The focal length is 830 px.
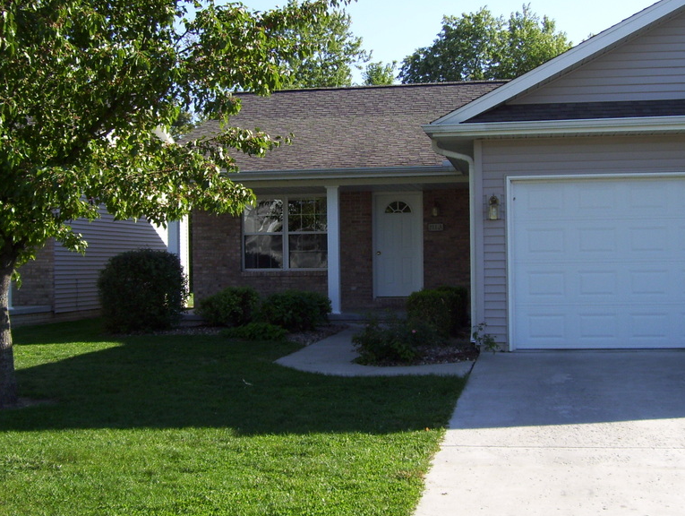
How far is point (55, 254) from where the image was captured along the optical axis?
17041 mm

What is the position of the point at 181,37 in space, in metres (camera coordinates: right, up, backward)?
(-1.58, 2.17, -8.19)

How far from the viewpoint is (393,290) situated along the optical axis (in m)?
16.2

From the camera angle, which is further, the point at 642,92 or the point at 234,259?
the point at 234,259

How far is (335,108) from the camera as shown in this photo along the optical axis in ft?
58.4

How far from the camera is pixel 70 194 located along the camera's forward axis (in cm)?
687

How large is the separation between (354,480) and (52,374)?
19.1 ft

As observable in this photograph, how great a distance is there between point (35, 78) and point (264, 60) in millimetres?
2189

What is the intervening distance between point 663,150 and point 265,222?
8.55 meters

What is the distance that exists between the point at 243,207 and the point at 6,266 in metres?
2.41

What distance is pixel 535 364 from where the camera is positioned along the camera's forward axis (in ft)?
31.5

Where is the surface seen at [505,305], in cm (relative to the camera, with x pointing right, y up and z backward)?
(204, -59, -1044)

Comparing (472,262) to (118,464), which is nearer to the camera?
(118,464)

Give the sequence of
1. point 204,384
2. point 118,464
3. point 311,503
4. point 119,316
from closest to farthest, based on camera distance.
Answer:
point 311,503
point 118,464
point 204,384
point 119,316

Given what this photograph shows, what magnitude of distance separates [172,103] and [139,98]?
36cm

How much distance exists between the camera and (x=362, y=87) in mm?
18672

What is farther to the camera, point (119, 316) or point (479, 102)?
point (119, 316)

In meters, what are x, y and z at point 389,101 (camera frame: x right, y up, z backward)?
(1.01, 3.33, -17.77)

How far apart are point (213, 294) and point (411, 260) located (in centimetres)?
384

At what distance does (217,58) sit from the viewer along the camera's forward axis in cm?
794

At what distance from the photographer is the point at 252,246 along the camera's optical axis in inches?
659

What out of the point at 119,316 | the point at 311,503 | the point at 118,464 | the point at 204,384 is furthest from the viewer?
the point at 119,316

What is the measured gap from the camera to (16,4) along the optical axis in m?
6.89
